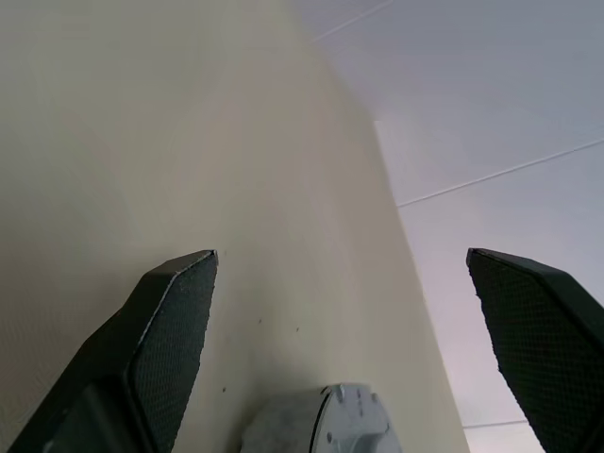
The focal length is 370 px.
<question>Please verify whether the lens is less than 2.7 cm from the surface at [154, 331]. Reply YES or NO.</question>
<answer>NO</answer>
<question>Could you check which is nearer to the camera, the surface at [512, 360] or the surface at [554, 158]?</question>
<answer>the surface at [512, 360]</answer>
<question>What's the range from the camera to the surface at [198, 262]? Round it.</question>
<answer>~9 cm</answer>
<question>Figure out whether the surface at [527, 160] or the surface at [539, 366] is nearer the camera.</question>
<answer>the surface at [539, 366]</answer>
